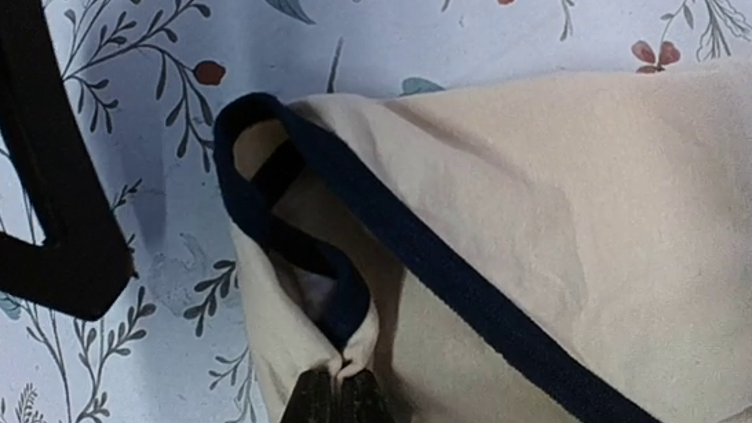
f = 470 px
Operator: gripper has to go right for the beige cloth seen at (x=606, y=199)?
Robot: Yes
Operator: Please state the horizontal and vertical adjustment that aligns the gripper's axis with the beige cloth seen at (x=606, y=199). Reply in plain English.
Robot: To center the beige cloth seen at (x=606, y=199) on the tool axis, the gripper moves 5.4 centimeters to the right and 4.3 centimeters up.
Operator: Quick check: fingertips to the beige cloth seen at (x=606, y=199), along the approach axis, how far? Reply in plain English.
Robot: The fingertips would draw level with the beige cloth seen at (x=606, y=199) after a forward move of 0.8 centimeters.
